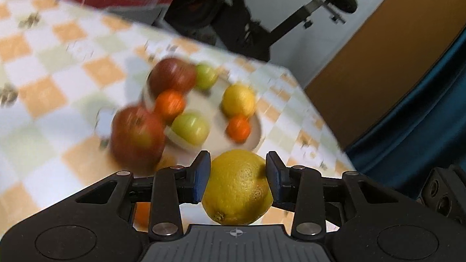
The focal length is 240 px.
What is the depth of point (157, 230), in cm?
6.0
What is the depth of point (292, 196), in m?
0.105
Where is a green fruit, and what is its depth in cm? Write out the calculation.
Position in the image: (206, 74)
Opposite edges: (206, 90), (207, 64)
Span in the image = √((207 - 206)² + (90 - 64)²) = 26 px
True span ≈ 4.3 cm
Distance from the camera = focal length × true span / span in the image = 240 × 4.3 / 26 = 39.7 cm
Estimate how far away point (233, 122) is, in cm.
36.6
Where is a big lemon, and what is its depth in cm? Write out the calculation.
Position in the image: (239, 100)
Opposite edges: (222, 100), (256, 100)
Span in the image = 256 - 222 = 34 px
True span ≈ 5.4 cm
Distance from the camera = focal length × true span / span in the image = 240 × 5.4 / 34 = 38.1 cm
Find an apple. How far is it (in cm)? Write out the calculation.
Position in the image: (190, 125)
Opposite edges: (177, 116), (207, 137)
Span in the image = √((207 - 177)² + (137 - 116)²) = 37 px
True span ≈ 4.5 cm
Distance from the camera = focal length × true span / span in the image = 240 × 4.5 / 37 = 29.2 cm
